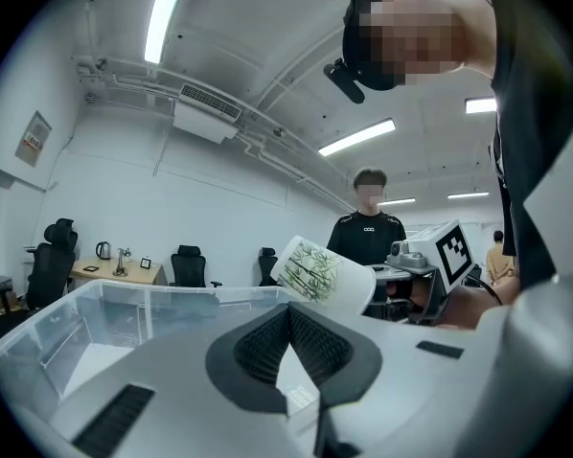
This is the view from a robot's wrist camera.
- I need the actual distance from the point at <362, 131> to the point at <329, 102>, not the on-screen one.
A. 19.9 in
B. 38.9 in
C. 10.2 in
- B.
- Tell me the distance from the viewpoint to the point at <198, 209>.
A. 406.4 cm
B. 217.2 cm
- B.
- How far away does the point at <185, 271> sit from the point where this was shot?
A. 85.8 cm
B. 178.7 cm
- B.
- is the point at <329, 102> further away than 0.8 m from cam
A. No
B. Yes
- B.
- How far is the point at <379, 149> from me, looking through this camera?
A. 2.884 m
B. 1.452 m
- A.
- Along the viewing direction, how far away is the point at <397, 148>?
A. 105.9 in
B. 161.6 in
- A.
